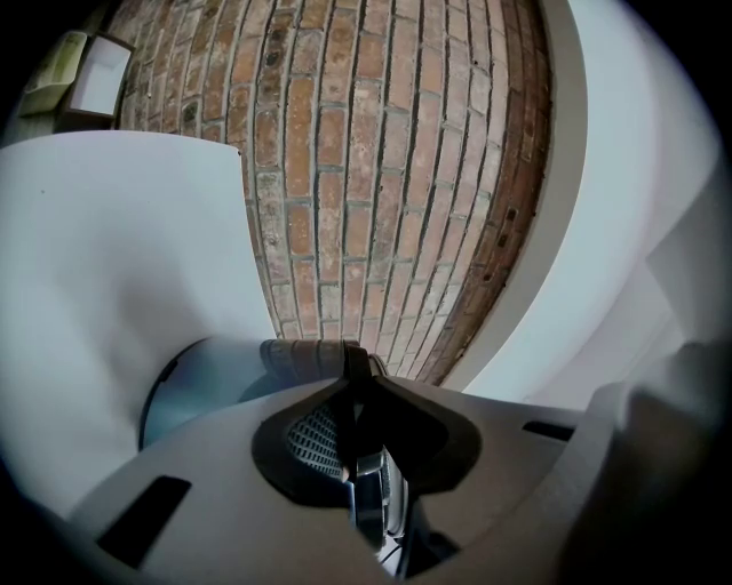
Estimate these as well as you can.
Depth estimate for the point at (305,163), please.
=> Approximately 26.4 cm.
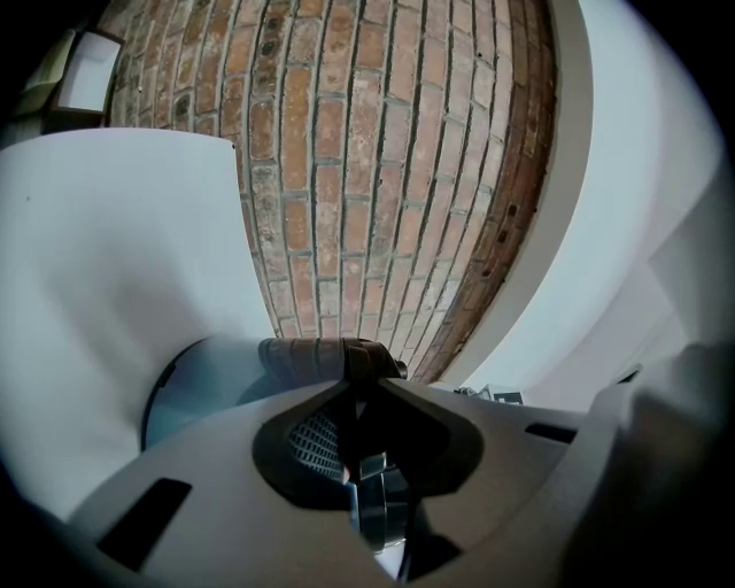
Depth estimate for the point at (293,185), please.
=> Approximately 27.4 cm.
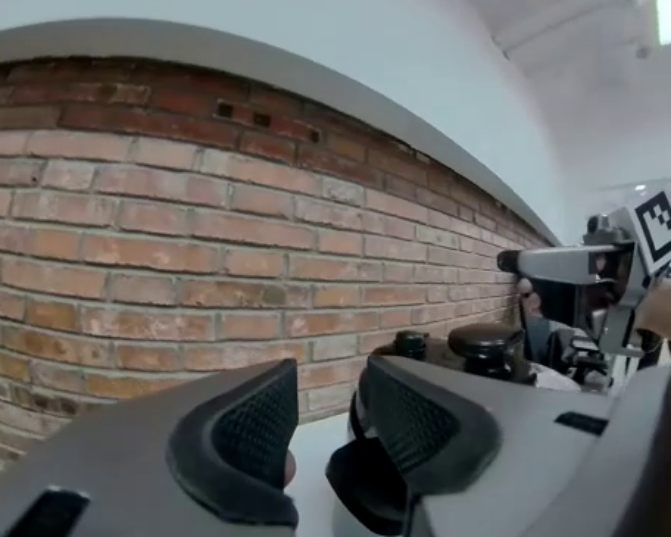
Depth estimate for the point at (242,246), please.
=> Approximately 37.5 cm.
